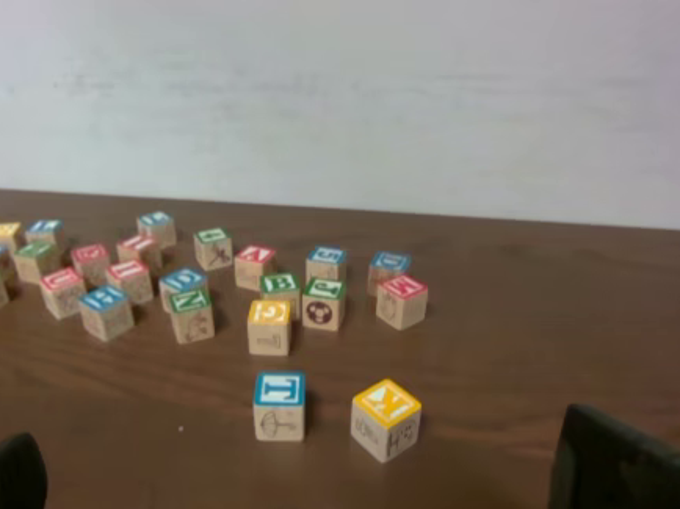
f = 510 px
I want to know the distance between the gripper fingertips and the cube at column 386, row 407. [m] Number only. 0.215
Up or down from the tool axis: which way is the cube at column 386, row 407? down
